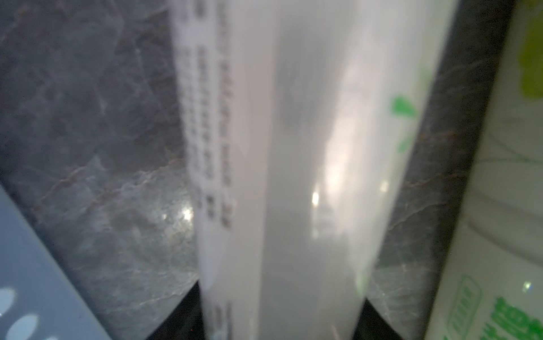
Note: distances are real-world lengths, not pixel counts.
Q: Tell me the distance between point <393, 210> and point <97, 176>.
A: 12.5 cm.
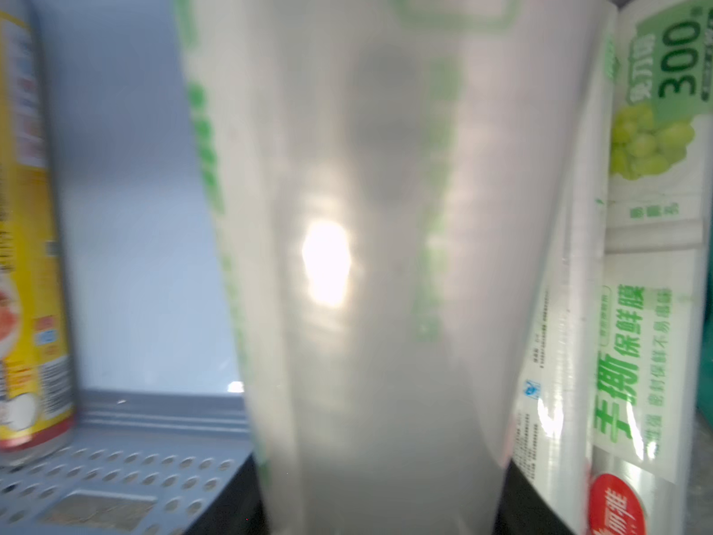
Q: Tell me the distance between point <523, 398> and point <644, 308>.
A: 7.3 cm.
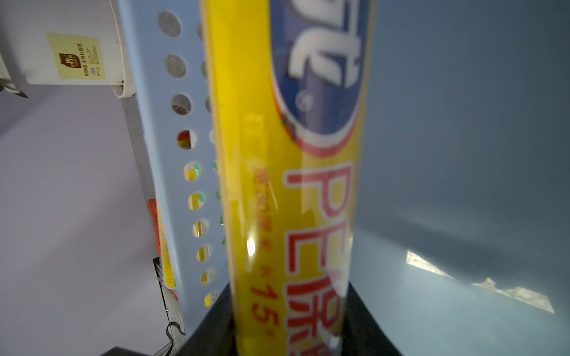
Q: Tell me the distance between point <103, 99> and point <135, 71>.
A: 48.9 cm.
